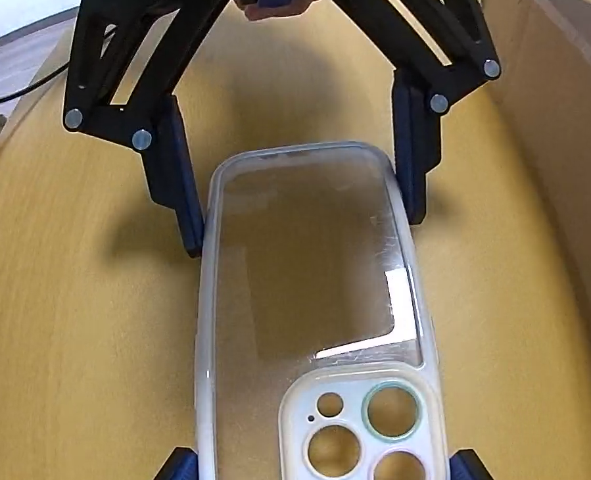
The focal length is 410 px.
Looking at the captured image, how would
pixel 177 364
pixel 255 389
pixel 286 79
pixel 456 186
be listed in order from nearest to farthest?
pixel 255 389 < pixel 177 364 < pixel 456 186 < pixel 286 79

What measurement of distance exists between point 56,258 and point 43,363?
0.061 metres

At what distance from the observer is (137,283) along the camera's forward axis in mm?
190

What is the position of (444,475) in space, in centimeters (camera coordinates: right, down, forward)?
(4.9, 7.5, 11.0)

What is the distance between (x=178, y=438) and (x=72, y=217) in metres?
0.145

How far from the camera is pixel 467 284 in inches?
6.82

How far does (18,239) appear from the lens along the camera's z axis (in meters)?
0.211

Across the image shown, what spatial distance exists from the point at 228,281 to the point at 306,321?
0.122 feet

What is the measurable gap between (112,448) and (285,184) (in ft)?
0.470

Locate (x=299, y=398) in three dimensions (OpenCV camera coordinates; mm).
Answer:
(1, 54, 131)

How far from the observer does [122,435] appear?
0.487ft

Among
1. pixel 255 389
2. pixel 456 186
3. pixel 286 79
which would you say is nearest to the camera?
pixel 255 389

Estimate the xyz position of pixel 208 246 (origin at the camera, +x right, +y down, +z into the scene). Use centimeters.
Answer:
(-3.7, 0.2, 17.3)

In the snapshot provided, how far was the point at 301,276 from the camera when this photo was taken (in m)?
0.165

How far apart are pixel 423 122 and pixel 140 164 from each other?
0.163 m

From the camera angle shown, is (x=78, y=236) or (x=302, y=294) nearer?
(x=302, y=294)

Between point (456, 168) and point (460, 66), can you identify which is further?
point (456, 168)

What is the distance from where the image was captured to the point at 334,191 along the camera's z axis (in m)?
0.187

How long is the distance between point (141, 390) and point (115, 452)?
3.0 centimetres

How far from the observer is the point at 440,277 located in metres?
0.176

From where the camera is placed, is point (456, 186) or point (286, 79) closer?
point (456, 186)

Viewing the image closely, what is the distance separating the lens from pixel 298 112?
25.2cm

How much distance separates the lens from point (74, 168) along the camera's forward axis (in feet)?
0.782
